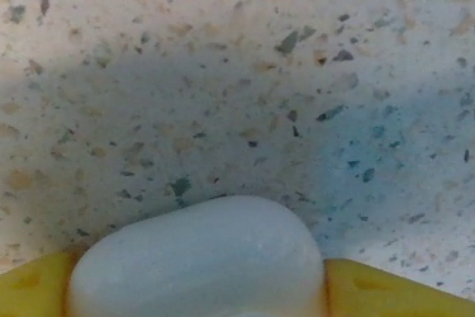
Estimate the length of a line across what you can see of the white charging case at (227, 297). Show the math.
True span ≈ 4.2 cm
Opposite edges: (69, 297), (323, 297)
Apparent span = 323 - 69 = 254 px
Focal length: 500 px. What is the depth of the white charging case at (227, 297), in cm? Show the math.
Depth = focal length * true span / apparent span = 500 * 4.2 / 254 = 8.3 cm
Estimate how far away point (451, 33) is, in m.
0.077
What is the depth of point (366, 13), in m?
0.072
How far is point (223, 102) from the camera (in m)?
0.078
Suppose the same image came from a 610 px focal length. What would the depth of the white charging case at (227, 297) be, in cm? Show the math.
Depth = focal length * true span / apparent span = 610 * 4.2 / 254 = 10.1 cm
